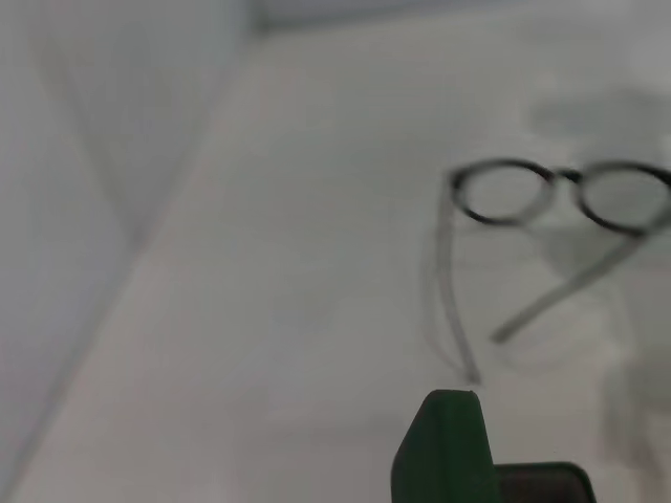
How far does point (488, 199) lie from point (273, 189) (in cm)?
19.4

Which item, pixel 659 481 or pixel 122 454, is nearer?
pixel 659 481

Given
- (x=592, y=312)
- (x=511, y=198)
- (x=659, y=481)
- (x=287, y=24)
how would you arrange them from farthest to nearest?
(x=287, y=24)
(x=511, y=198)
(x=592, y=312)
(x=659, y=481)

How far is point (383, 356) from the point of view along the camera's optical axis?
0.411m

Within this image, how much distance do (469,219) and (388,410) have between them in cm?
17.7

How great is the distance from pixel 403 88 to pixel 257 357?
362 mm

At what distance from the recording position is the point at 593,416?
35.1cm

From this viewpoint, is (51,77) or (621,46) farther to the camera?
(621,46)

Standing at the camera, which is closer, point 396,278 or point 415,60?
point 396,278

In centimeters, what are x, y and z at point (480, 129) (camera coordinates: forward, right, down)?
(58.2, 13.8, -11.4)

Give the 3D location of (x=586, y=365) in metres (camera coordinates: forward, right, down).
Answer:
(0.375, 0.150, 0.065)

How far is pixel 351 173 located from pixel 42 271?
0.268m

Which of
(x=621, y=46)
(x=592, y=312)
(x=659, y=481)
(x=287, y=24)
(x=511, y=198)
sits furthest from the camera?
(x=287, y=24)

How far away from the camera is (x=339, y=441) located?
37.5 centimetres

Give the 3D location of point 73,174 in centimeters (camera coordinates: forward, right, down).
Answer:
(47.4, -18.8, -5.9)

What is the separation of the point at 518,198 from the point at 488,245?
2.28 inches

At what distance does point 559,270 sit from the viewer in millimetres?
433

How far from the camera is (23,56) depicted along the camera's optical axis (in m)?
0.419

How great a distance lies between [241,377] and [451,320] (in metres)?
0.144

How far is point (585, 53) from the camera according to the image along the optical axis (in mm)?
641

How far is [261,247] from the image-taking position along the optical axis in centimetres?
52.2

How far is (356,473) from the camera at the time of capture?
1.173 ft

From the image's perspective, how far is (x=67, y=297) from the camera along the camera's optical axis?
46.2 centimetres
